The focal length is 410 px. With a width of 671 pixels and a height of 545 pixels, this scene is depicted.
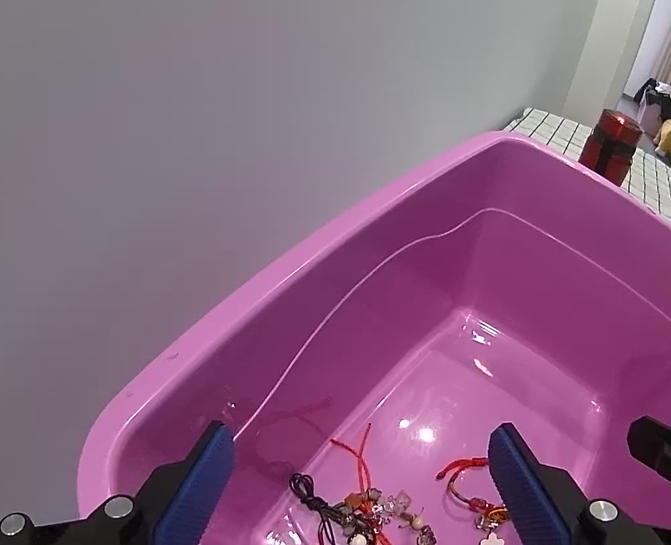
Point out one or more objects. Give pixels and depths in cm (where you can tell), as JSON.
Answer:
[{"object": "purple plastic basin", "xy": [297, 250], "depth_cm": 17.2}, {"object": "beaded bracelet", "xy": [382, 533]}]

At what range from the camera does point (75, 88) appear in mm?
139

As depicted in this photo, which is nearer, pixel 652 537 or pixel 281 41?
pixel 652 537

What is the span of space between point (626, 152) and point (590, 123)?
1.773 metres

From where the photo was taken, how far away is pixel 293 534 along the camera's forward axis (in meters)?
0.239

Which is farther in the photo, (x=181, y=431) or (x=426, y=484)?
(x=426, y=484)

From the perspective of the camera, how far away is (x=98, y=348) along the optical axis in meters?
0.220

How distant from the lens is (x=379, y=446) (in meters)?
0.290

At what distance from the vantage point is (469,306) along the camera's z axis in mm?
382

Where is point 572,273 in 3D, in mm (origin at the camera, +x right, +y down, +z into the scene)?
(197, -4, 296)

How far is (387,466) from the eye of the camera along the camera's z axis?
27.9 cm

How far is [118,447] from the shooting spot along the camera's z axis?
10.7 centimetres

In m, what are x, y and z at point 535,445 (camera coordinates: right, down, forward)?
(0.171, 0.144, 0.290)

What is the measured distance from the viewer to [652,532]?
0.168 ft

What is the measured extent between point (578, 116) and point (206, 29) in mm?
2212

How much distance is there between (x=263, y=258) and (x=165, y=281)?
0.325ft

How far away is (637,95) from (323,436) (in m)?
5.538

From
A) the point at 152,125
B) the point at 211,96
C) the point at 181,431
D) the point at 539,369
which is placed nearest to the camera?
the point at 181,431
